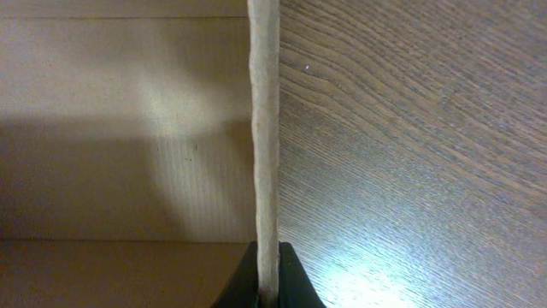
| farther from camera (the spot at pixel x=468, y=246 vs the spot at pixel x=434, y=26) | spot at pixel x=468, y=246 |
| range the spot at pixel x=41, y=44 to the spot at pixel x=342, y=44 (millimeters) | 183 |
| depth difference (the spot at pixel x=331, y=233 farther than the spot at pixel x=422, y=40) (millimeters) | 28 |
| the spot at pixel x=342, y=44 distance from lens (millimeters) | 163 |
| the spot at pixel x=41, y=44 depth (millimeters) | 169 |
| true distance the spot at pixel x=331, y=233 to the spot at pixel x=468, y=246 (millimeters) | 90 |
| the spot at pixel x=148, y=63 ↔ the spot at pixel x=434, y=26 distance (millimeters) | 170 |
